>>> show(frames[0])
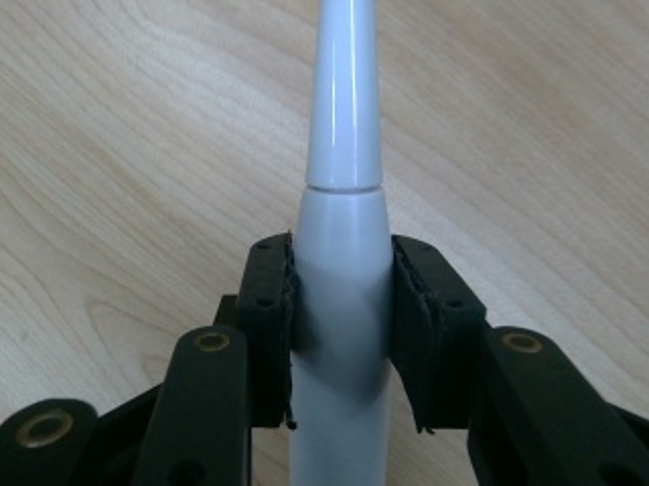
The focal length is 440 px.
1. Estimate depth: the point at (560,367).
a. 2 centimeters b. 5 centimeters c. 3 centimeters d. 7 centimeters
d
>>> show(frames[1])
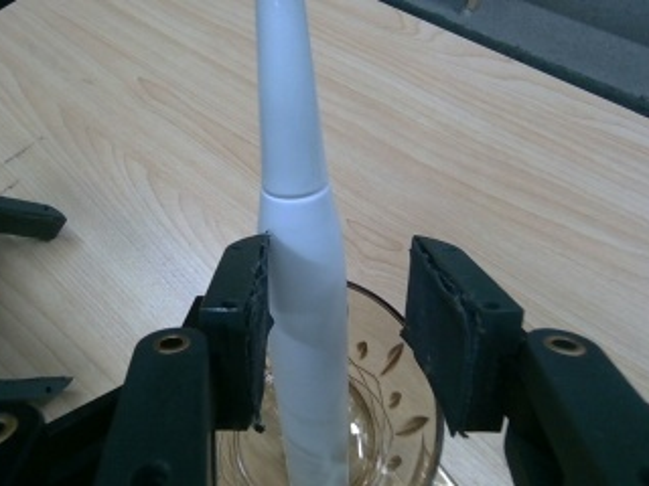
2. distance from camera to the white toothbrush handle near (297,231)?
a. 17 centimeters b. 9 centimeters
b
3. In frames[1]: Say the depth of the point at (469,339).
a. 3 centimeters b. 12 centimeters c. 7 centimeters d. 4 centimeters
c
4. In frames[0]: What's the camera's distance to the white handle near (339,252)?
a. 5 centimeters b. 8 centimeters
b
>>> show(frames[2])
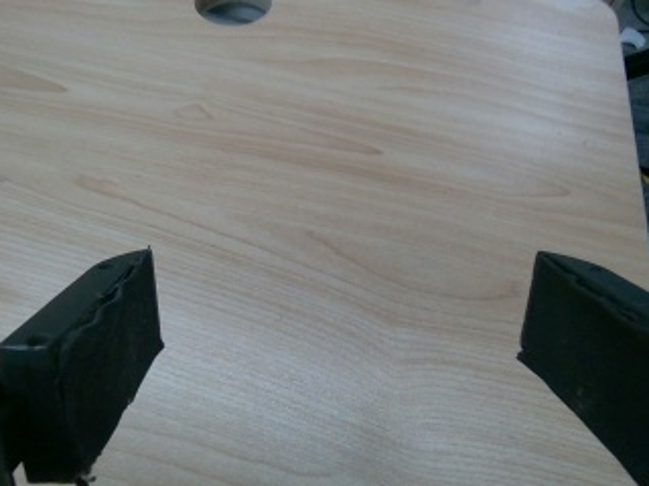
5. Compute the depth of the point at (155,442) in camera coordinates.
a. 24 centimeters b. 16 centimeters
b
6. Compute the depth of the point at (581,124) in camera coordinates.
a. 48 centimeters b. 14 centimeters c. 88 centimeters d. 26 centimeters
d
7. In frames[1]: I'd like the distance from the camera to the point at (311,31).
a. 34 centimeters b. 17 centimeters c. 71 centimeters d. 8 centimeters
a
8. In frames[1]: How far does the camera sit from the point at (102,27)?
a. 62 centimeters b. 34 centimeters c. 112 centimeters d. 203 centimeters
b
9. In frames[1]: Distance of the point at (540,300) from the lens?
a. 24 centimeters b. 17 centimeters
a
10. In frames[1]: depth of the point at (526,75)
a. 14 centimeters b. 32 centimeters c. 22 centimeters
b
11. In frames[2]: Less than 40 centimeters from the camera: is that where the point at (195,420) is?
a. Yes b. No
a
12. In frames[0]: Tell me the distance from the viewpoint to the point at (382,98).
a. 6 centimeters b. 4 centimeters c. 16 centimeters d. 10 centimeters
c
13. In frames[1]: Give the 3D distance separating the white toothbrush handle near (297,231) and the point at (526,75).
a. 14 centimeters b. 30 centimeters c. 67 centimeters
b
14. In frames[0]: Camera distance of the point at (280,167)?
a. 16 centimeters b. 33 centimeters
a
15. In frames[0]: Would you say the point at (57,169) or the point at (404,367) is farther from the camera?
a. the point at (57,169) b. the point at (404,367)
a
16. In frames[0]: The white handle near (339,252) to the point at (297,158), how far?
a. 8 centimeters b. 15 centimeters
a
